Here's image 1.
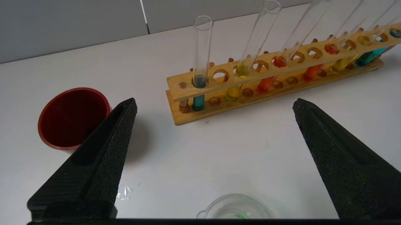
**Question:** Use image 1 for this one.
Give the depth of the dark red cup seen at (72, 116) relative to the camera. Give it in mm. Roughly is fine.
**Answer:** Approx. 283 mm

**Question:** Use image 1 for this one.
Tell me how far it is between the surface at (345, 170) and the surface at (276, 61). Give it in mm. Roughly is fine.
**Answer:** Approx. 236 mm

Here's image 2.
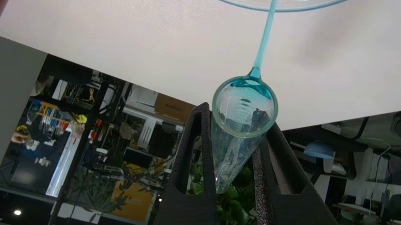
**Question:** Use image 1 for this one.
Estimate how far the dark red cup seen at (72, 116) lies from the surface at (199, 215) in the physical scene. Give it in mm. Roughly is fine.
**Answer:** Approx. 224 mm

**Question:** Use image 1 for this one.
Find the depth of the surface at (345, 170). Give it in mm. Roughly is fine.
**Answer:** Approx. 79 mm

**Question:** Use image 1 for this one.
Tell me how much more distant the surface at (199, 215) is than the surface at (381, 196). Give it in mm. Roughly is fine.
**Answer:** Approx. 209 mm

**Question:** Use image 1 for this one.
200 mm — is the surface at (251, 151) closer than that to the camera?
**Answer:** No

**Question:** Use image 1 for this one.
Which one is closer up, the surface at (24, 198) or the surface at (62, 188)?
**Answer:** The surface at (62, 188)

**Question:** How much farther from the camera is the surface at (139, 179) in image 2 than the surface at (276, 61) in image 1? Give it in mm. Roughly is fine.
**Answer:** 2703 mm

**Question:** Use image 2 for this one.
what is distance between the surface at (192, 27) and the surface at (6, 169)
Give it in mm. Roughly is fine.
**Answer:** Approx. 4217 mm

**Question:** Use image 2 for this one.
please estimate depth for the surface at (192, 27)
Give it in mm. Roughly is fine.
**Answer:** Approx. 227 mm

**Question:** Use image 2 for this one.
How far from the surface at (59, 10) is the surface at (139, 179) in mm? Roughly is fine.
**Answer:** Approx. 2894 mm

